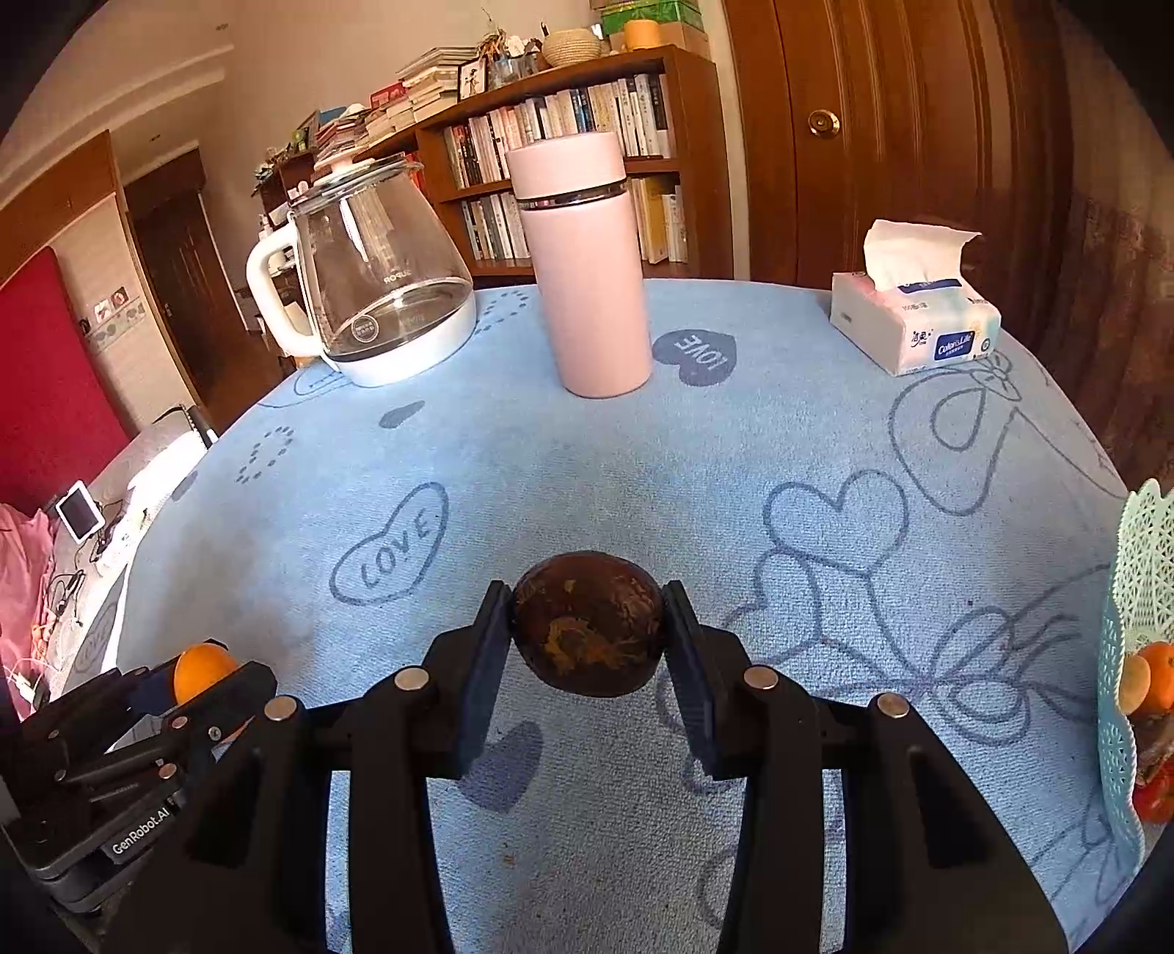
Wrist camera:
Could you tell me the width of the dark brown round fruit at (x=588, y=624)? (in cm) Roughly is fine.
I'd put it at 4 cm.

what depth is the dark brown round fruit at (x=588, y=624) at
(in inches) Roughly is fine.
It's about 4 in away.

